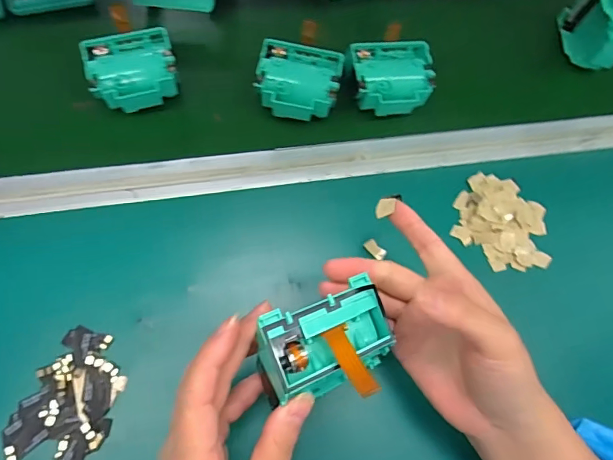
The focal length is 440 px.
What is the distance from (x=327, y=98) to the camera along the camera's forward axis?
0.397 m

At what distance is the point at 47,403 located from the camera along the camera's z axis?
327mm

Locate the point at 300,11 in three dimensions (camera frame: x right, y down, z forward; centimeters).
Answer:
(-0.7, -24.0, 48.7)

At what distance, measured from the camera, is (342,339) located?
0.810 feet

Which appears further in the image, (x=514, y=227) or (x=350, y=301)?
(x=514, y=227)

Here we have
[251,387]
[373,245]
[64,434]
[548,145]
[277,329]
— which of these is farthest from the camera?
[548,145]

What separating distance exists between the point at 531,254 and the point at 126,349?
14.04 inches

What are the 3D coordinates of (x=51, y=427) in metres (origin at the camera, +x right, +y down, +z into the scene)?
(-0.183, 0.142, 0.319)

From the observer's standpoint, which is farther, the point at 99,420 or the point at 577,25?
the point at 577,25

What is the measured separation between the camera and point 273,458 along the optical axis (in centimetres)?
23.6

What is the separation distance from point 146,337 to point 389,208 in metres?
0.214

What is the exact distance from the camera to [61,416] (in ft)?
1.054

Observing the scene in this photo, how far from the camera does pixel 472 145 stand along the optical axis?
1.405ft

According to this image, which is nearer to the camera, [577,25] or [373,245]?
[373,245]

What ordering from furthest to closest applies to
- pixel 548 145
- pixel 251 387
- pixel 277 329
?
pixel 548 145
pixel 251 387
pixel 277 329

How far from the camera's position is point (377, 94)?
1.325 feet

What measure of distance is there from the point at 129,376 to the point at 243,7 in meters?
0.382

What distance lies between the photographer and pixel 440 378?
0.979 ft

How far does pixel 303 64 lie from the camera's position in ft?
1.337

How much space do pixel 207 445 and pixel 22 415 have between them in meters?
0.193

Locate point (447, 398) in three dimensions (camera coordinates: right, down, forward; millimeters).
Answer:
(94, 112, 295)

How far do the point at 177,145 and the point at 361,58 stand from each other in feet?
0.698
